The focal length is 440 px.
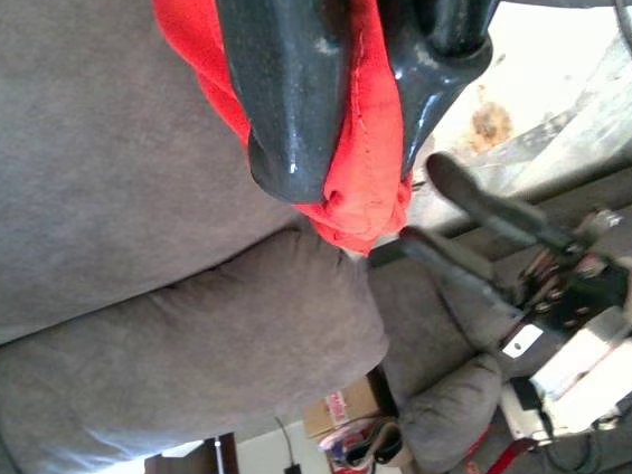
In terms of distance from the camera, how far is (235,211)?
1.737 feet

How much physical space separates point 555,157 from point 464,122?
39.5 centimetres

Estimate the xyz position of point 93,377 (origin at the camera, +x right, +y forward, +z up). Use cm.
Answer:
(-29.5, 58.8, -18.6)

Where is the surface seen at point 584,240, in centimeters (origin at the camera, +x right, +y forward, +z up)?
(14.1, 23.3, -0.2)

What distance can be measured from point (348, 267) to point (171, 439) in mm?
373

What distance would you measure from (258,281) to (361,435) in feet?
2.90

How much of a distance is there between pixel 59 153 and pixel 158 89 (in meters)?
0.10

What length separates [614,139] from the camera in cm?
133.0

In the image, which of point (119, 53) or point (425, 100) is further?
point (119, 53)

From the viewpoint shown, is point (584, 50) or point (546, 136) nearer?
point (584, 50)

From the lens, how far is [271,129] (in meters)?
0.06

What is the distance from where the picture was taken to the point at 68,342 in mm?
594

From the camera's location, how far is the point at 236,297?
0.56 meters

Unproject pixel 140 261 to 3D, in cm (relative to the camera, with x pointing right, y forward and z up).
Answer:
(-21.0, 53.0, -2.9)

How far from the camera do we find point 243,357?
573 millimetres

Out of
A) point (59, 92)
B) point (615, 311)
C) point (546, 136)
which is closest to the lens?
point (615, 311)

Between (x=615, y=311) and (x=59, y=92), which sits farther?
(x=59, y=92)

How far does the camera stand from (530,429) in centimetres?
128.6

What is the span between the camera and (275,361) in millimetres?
581

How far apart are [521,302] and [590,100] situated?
1179 mm

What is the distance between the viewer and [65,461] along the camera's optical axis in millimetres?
651

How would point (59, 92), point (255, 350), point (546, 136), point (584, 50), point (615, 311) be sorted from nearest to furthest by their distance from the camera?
point (615, 311)
point (59, 92)
point (255, 350)
point (584, 50)
point (546, 136)

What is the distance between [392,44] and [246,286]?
521mm
